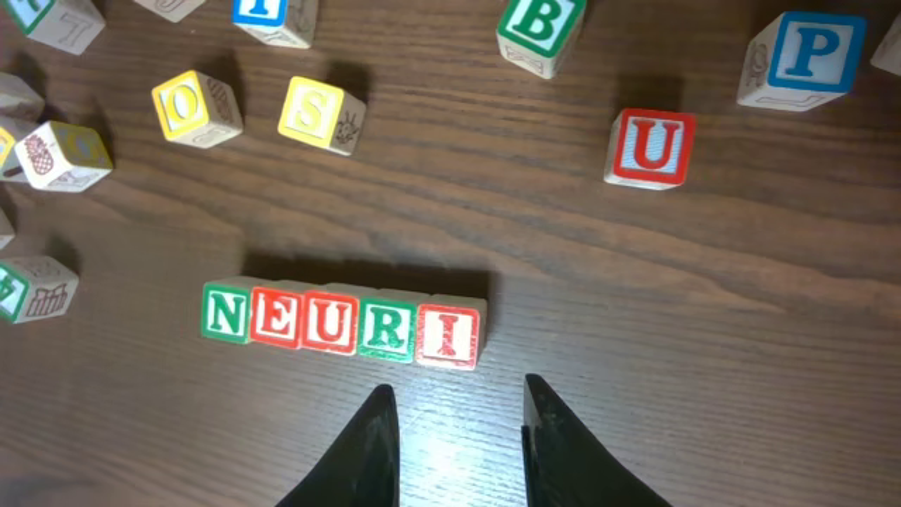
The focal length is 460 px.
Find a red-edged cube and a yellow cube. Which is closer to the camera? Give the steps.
Red-edged cube: at (652, 134), depth ≈ 19.5 cm
Yellow cube: at (199, 126), depth ≈ 24.1 cm
Compare the depths: 19.5 < 24.1
Closer to the camera: red-edged cube
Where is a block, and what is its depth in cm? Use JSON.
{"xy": [803, 58], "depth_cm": 18.1}
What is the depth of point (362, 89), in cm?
25.2
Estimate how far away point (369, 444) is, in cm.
6.9
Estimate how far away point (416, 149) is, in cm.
24.8
